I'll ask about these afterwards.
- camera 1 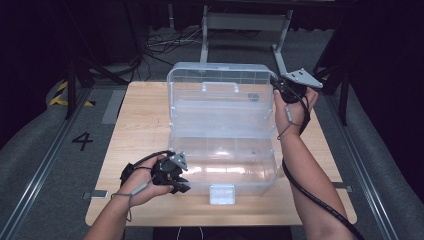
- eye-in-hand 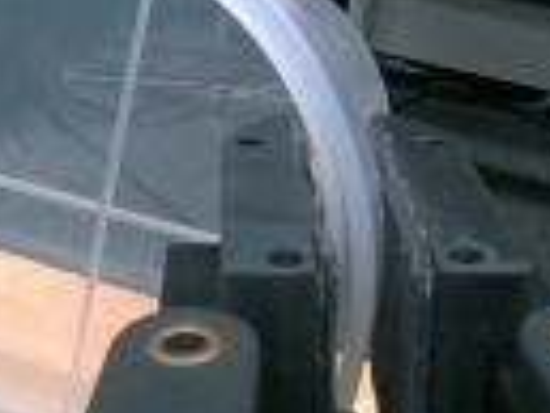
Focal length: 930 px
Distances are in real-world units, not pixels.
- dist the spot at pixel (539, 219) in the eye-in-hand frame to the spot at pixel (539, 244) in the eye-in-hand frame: 0.08 m.
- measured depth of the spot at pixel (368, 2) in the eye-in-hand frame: 1.63 m.
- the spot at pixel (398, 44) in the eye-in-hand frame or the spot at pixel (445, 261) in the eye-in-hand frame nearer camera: The spot at pixel (445, 261) in the eye-in-hand frame.
